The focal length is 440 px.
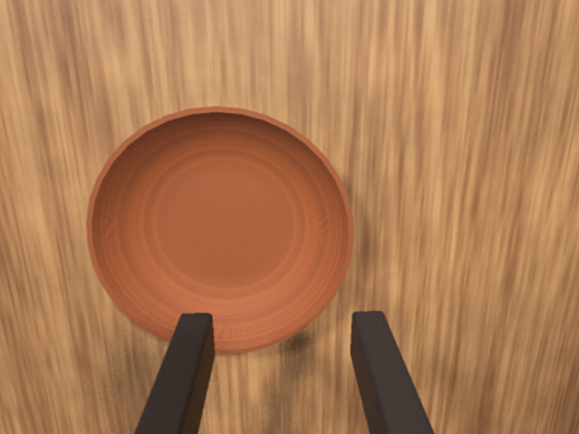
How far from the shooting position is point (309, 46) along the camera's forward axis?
248mm

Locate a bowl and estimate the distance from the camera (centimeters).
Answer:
(221, 227), 27.6 centimeters

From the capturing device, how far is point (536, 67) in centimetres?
25.8

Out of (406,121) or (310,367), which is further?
(310,367)

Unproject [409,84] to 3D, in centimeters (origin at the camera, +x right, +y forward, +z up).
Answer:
(7.1, 25.8, 7.8)

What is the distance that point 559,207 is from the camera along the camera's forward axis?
28.9cm

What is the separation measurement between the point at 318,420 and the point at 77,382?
0.178 m

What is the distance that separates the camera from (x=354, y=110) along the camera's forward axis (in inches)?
10.27

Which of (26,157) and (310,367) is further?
(310,367)

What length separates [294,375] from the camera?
32.1cm

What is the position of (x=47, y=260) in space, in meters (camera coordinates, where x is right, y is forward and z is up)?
(-0.156, 0.282, -0.028)

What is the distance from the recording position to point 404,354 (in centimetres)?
32.0

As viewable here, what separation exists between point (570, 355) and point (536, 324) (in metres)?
0.041

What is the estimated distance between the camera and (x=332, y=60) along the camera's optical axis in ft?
0.823

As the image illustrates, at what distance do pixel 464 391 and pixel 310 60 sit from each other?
0.264m

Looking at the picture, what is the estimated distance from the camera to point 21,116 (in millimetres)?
252

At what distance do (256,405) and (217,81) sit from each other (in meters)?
0.232
